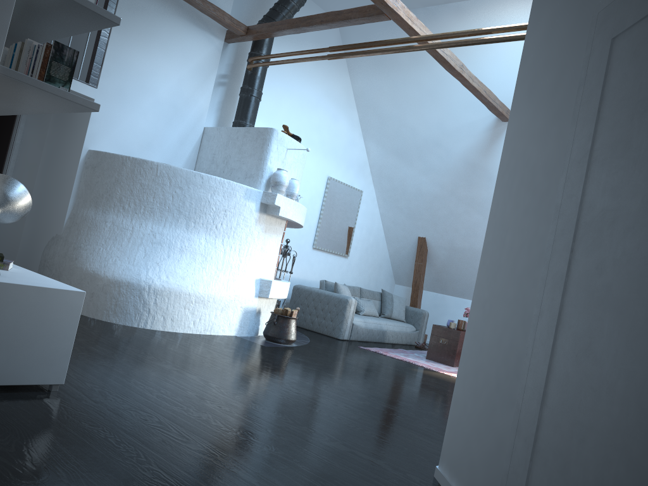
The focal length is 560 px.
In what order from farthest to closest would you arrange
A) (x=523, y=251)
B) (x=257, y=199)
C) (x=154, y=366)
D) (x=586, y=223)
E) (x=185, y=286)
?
1. (x=257, y=199)
2. (x=185, y=286)
3. (x=154, y=366)
4. (x=523, y=251)
5. (x=586, y=223)

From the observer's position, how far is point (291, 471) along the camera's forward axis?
2.38 meters

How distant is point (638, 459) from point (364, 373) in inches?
161

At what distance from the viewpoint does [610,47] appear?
1.97 meters

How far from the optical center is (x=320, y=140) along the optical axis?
8.87 meters

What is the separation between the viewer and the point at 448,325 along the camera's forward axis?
7.89m

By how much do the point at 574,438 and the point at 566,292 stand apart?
485 mm

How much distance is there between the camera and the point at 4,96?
2876 millimetres

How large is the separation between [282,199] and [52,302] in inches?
144

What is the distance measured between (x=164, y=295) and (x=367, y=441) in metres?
2.86

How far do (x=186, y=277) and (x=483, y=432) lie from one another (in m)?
3.75

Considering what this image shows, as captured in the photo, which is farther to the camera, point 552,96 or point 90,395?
point 90,395

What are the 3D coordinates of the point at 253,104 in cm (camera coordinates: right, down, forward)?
(-89, -174, 708)

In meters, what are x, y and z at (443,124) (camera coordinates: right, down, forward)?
(1.82, -1.80, 8.58)

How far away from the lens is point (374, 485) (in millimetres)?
2431

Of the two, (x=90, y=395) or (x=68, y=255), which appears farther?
(x=68, y=255)

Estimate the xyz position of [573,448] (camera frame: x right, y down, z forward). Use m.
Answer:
(0.75, 0.61, 1.68)

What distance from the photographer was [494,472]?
2.15 m

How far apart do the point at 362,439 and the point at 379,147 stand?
7064 mm

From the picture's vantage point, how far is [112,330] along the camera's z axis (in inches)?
188

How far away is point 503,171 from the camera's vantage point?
274 cm

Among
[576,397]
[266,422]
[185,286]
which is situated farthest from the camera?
[185,286]

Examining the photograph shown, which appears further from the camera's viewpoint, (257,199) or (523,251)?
(257,199)
